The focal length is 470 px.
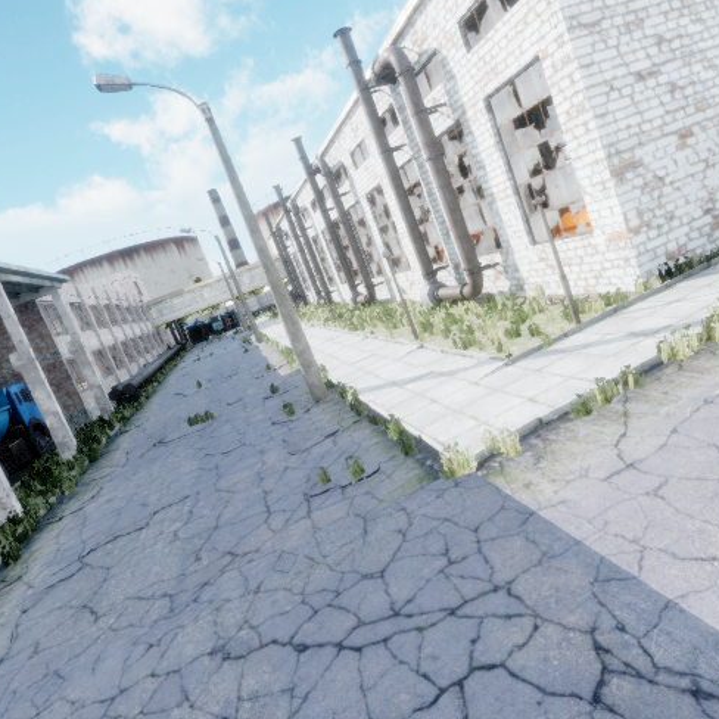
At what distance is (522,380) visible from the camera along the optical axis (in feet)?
32.0

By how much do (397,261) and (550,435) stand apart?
2330 cm

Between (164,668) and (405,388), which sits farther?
(405,388)

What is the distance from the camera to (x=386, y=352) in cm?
1700

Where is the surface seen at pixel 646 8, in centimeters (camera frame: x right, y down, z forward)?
(754, -926, 1160)

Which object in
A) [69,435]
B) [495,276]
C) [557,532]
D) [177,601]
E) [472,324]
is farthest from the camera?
[69,435]

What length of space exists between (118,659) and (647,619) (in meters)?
5.93

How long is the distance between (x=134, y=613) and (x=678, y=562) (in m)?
6.80

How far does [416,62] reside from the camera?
17.2 meters

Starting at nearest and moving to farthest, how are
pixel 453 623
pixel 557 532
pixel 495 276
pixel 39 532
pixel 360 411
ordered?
pixel 453 623, pixel 557 532, pixel 360 411, pixel 39 532, pixel 495 276

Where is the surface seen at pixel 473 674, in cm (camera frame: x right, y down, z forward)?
(95, 258, 417)

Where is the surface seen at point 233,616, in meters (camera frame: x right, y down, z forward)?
(-1.55, 3.12, 6.10)

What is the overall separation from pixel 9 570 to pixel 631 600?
11568 mm

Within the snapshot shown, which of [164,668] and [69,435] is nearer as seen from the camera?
[164,668]

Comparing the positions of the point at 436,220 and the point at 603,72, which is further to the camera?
the point at 436,220

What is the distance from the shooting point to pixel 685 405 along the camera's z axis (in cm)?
668

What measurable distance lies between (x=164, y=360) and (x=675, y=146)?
42.8 m

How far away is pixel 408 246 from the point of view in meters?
25.0

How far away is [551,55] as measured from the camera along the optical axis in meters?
11.7

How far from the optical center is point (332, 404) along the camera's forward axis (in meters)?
13.3

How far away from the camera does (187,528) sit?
9088 millimetres

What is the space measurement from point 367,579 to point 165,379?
35.2 meters

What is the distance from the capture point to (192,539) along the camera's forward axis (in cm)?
855
